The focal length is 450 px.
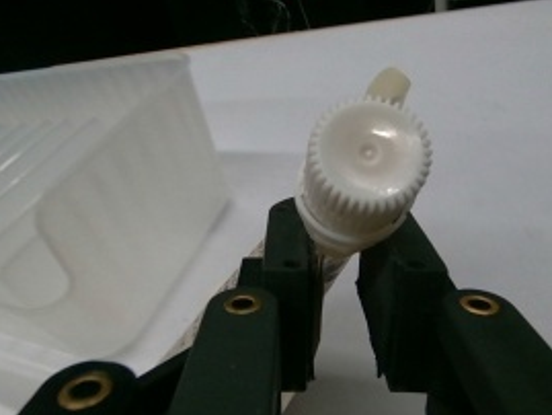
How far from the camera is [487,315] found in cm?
6.5

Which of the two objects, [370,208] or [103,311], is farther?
[103,311]

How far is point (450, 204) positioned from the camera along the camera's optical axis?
22.9 cm

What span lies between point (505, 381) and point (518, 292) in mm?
148

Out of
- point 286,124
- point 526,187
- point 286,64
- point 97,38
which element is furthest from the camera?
point 97,38

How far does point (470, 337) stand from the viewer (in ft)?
0.199

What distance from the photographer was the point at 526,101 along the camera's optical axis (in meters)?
0.276

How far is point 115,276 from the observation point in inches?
7.79

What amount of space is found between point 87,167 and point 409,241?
0.452 ft

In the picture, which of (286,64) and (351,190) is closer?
(351,190)

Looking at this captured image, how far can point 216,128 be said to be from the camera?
0.365m

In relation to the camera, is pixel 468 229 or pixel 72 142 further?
pixel 72 142

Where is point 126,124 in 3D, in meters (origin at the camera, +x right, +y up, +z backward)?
(-0.063, 0.035, -0.192)

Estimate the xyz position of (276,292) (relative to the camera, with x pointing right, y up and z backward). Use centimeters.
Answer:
(0.0, -1.5, -7.7)

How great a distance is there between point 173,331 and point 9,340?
0.102 meters

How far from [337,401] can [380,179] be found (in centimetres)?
12.2

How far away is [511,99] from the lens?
11.07 inches

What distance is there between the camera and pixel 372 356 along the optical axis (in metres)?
0.179

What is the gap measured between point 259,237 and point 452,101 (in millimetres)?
164

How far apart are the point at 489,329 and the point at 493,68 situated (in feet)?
1.006

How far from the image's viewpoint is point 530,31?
34.1cm

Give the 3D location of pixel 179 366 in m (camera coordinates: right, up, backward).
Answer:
(-0.015, -0.024, -0.068)

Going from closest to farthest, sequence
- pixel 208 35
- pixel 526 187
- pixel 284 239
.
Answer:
pixel 284 239 < pixel 526 187 < pixel 208 35
